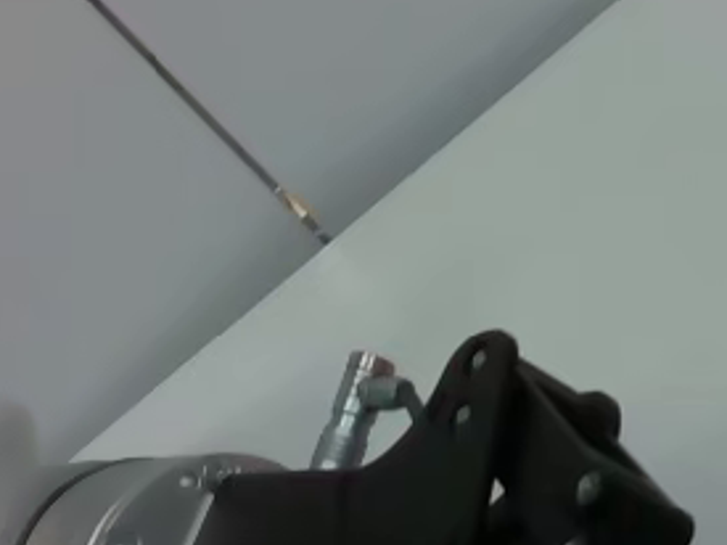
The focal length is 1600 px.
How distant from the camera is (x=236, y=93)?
739mm

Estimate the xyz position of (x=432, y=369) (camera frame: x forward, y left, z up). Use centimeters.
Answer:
(65.6, -2.8, -4.0)

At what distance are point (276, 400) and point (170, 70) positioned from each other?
154 millimetres

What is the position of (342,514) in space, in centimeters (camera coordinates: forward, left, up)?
(23.4, 0.3, -3.5)

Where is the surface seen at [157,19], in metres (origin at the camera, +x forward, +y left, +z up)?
(0.711, 0.089, 0.110)

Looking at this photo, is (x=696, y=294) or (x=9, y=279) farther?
(x=9, y=279)

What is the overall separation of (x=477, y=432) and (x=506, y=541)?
0.051 feet

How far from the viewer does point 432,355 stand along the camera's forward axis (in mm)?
660

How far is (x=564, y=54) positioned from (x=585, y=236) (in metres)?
0.129

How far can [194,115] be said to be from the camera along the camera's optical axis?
29.12 inches

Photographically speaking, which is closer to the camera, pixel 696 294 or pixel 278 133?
pixel 696 294

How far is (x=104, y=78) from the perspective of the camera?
716mm

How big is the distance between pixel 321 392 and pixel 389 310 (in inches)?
1.84

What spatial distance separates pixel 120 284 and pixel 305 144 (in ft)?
0.357

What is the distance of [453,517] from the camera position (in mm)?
204

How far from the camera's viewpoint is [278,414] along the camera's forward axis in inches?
27.55

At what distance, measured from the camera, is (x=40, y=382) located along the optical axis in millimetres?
777

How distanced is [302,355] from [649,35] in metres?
0.211

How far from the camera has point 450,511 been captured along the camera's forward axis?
205 millimetres

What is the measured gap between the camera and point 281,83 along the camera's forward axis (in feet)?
2.437
